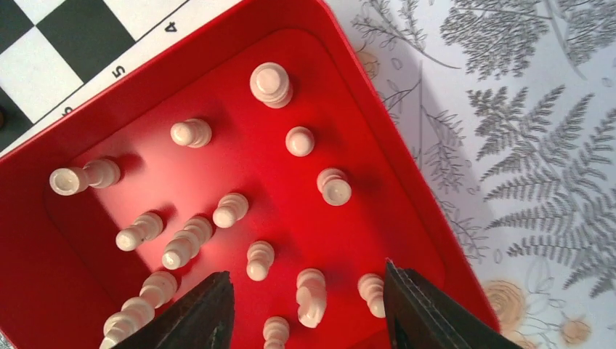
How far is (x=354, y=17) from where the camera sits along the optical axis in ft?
0.548

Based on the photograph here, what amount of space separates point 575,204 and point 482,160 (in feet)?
0.216

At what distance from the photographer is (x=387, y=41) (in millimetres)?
170

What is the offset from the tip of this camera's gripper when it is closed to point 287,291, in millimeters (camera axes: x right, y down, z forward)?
(-15, 36, 95)

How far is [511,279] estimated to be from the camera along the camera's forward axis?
0.195 metres

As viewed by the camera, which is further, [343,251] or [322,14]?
[343,251]

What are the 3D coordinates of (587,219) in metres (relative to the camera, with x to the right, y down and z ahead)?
(0.170, 0.026, 0.189)

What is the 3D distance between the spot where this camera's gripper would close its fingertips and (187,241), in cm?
8.5

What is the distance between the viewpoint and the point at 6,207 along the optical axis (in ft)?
0.494

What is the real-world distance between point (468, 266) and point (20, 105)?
0.794 ft

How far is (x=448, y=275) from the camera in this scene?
18.5 cm

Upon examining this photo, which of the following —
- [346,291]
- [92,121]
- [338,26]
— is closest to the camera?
[338,26]

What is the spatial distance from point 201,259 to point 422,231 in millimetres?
133

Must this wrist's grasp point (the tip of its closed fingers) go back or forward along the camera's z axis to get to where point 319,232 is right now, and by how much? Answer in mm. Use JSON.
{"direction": "forward", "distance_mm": 89}

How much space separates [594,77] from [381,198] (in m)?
0.138

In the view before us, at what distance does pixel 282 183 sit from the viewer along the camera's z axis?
17.9cm

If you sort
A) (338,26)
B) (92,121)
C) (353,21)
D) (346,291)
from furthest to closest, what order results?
1. (346,291)
2. (353,21)
3. (92,121)
4. (338,26)

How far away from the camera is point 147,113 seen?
17.0 centimetres

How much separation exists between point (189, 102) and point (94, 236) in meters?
0.098

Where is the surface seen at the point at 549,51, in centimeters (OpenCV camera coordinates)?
(13.4, -7.0, 17.2)

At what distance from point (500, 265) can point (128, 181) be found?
9.04 inches

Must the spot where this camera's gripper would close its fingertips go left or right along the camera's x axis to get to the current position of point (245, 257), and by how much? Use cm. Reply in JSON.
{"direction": "left", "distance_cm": 4.0}

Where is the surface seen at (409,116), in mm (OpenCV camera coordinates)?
(57, -34, 177)

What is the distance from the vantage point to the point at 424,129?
17.8cm

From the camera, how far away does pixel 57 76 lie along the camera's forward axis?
0.551 ft

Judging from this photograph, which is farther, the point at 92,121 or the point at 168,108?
the point at 168,108

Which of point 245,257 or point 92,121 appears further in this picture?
point 245,257
